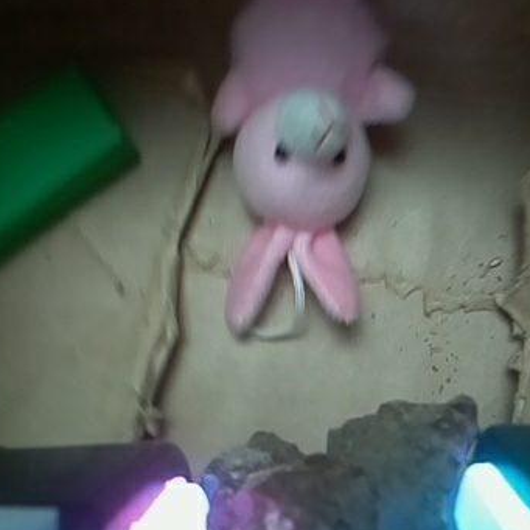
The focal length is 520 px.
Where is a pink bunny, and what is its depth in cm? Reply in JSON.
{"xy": [308, 80], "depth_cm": 13.4}
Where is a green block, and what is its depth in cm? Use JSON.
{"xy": [56, 148], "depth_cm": 14.8}
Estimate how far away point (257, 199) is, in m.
0.14
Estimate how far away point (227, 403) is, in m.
0.15
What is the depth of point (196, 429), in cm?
15.3
